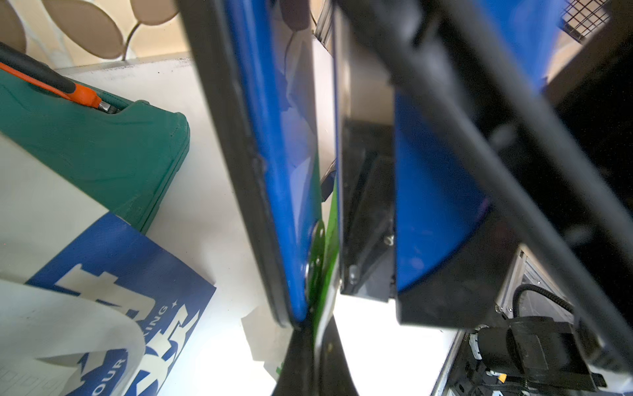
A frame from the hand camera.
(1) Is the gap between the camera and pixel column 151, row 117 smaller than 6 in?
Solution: No
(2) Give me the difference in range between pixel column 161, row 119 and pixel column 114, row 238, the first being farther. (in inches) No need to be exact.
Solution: About 7 in
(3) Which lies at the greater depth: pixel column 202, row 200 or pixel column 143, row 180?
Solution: Pixel column 202, row 200
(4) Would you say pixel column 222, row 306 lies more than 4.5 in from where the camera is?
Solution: Yes
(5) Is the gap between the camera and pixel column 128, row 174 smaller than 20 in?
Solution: Yes
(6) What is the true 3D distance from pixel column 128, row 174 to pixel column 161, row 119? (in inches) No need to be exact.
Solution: About 3 in
